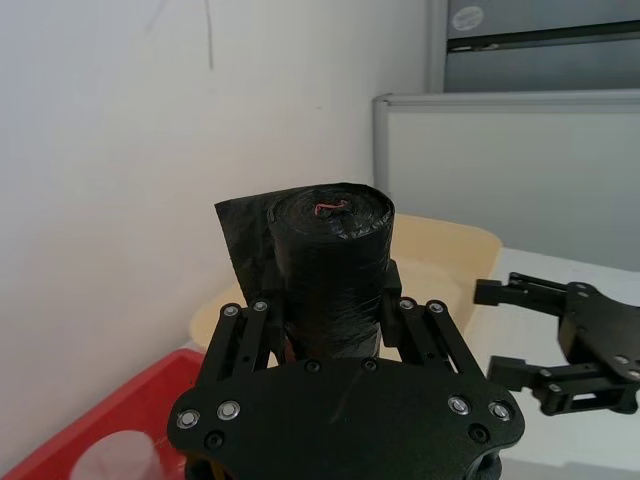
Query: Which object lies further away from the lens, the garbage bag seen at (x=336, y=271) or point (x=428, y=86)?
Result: Point (x=428, y=86).
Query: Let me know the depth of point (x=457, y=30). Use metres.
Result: 0.873m.
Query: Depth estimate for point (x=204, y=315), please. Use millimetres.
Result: 386mm.
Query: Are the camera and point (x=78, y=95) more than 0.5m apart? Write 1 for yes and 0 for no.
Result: 0
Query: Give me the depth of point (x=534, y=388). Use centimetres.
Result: 20.5cm.
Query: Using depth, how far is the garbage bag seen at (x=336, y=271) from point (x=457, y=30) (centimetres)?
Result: 91.5cm.
